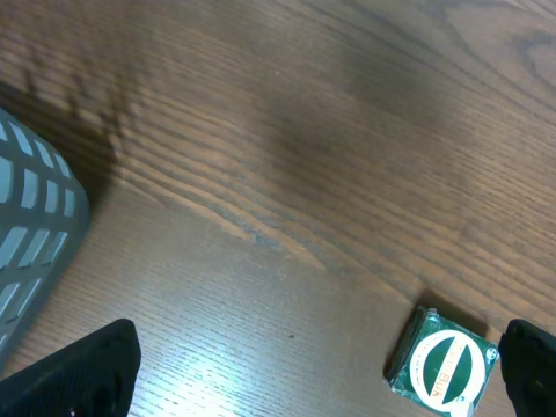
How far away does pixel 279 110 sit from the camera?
0.31 metres

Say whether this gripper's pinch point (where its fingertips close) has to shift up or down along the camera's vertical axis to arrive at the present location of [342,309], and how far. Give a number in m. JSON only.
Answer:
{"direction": "down", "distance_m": 0.045}

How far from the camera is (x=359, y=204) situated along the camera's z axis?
0.30m

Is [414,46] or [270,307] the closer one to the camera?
[270,307]

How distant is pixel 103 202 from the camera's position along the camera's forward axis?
0.986ft

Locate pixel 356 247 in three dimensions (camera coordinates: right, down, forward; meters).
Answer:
(0.062, 0.031, 0.294)

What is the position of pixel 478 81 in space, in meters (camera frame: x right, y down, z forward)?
(0.177, -0.112, 0.314)

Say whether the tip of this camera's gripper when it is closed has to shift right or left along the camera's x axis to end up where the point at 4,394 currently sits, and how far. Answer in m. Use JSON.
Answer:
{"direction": "left", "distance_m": 0.053}

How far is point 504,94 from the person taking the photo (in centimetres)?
31.2

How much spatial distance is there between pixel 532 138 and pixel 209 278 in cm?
29.7

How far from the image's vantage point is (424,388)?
255mm

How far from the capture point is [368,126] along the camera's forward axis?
0.31 meters

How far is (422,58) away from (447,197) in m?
0.12

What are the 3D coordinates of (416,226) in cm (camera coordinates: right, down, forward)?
(11.3, 1.5, 29.6)

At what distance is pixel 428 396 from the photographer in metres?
0.25

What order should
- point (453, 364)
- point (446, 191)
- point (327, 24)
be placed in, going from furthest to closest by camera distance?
point (327, 24)
point (446, 191)
point (453, 364)

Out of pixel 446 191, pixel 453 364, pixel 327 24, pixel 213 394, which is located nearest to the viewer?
pixel 453 364

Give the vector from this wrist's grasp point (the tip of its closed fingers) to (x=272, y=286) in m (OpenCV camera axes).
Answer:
(-0.012, 0.026, 0.196)

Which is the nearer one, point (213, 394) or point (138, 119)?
point (213, 394)

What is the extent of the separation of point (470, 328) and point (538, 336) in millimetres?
240

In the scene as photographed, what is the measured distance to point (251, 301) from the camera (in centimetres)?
28.9

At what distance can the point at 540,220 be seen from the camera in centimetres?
29.6

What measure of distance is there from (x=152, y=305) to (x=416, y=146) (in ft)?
0.80

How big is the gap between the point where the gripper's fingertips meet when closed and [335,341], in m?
0.20

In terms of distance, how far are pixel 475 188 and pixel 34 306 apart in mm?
345

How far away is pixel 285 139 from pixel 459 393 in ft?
0.76
